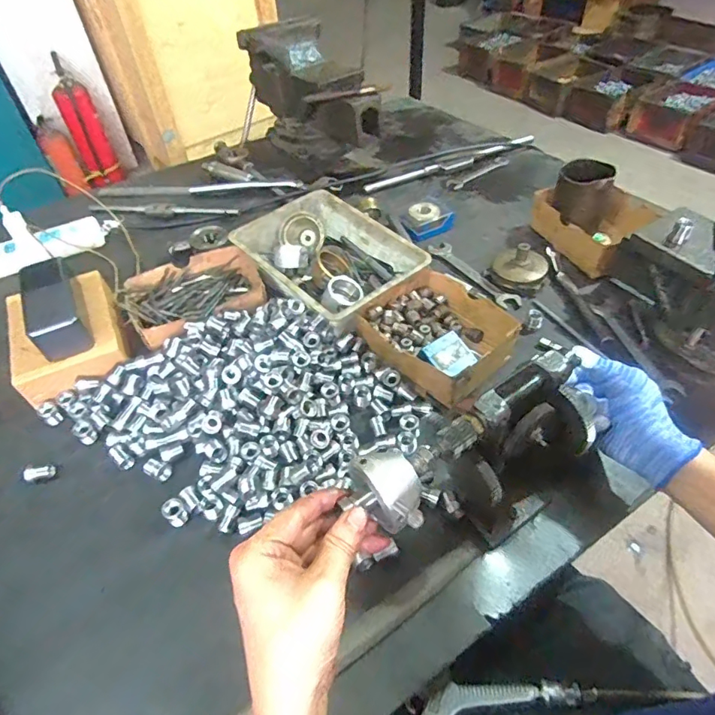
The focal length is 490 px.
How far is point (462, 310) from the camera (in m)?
0.59
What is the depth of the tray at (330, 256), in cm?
68.8
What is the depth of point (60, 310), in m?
0.55
